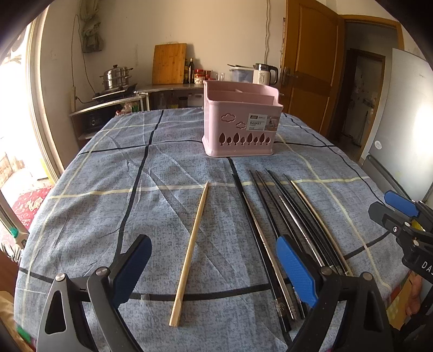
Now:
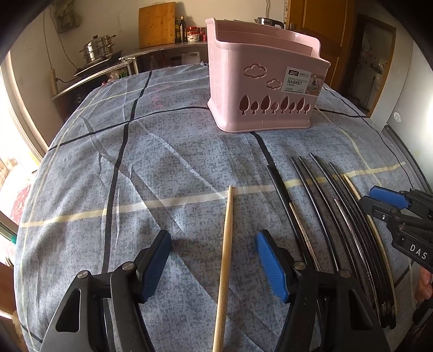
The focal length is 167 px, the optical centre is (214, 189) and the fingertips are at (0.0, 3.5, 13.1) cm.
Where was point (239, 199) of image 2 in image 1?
[211, 188]
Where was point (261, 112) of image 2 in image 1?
[233, 144]
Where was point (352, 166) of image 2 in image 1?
[300, 176]
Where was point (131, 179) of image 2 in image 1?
[150, 175]
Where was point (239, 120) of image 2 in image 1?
[219, 149]
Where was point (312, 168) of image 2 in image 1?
[264, 177]
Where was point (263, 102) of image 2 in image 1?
[234, 137]
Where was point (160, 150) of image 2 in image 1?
[169, 162]
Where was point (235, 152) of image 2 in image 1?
[213, 166]
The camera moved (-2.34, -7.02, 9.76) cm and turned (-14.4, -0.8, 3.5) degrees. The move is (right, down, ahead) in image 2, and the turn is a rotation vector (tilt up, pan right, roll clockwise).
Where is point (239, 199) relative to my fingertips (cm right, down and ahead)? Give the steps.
In image 1: (211, 188)
Lens distortion: small
With the camera's turn undone = (211, 188) rotated by (14.4, 0.8, -3.5) degrees = (212, 145)
Disparity in y = 145 − 199 = -54 px
Pixels from centre = 145 − 189 = -44 px
Depth = (focal length × move down − pixels from centre × move ahead) / disparity = (167 × (-7.02) − (-44) × 9.76) / (-54) = (-1172.34 − (-429.44)) / (-54) = -742.9 / (-54) = 13.8 cm
Right of the camera = (x − centre x) × depth / focal length = (239 − 214) × 13.8 / 167 = 2.1 cm
Down from the camera = (y − centre y) × depth / focal length = (199 − 189) × 13.8 / 167 = 0.8 cm
From the fingertips = (right, down, depth) − fingertips = (2.1, 0.8, 13.8) − (0.0, 3.5, 13.1) = (2.1, -2.7, 0.7) cm
Between the fingers? no
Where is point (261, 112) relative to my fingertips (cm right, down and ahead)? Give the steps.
In image 1: (233, 144)
Lens distortion: too large to triangulate
Depth ≈ 18.2 cm
Right of the camera ≈ 5.7 cm
Down from the camera ≈ -9.4 cm
From the fingertips = (right, down, depth) − fingertips = (5.7, -9.4, 18.2) − (0.0, 3.5, 13.1) = (5.7, -12.9, 5.1) cm
Between the fingers? no
